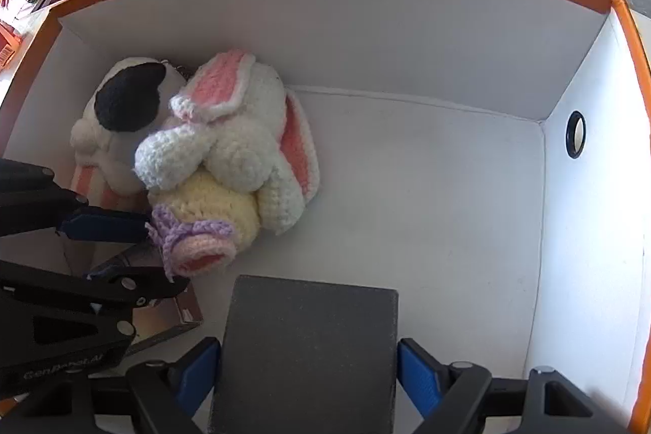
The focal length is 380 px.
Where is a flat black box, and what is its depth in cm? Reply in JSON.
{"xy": [310, 349], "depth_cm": 13.0}
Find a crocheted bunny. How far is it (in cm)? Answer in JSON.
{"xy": [241, 142], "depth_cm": 14.8}
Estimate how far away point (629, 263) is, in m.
0.087
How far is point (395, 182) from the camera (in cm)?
19.5
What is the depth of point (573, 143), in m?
0.140
